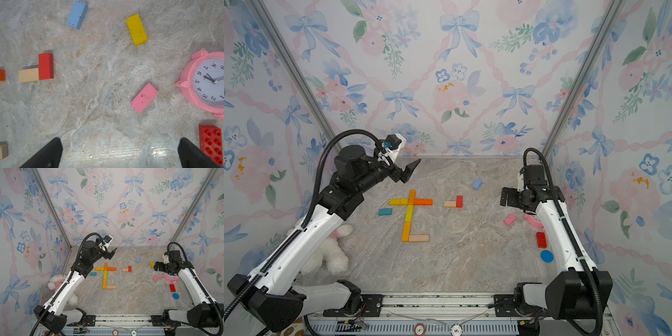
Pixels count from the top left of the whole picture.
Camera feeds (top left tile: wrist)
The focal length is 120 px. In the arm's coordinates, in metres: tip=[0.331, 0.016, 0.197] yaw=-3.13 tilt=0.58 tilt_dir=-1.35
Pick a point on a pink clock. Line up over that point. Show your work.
Pink clock: at (215, 82)
Where the gripper would land: (133, 107)
Offset right in the picture ≈ 0.158 m
Offset up in the picture ≈ 0.053 m
Picture right, in the arm's axes = (cos(yaw), sin(yaw)) = (cos(-3.13), sin(-3.13)) = (-1.000, -0.012)
Picture up, in the arm's axes = (-sin(yaw), cos(yaw)) = (0.012, -1.000)
Move = offset right · picture right + offset up · picture up = 0.158 · (-1.000, -0.012) + 0.053 · (0.012, -1.000) = (-0.157, -0.055) m
New position = tip + move = (0.331, 0.016) + (-0.157, -0.055) = (0.174, -0.039) m
Distance to move = √((-0.157)² + (-0.055)²) = 0.166 m
Lined up to begin with (within 0.02 m)? 0.166 ≥ 0.02, so no
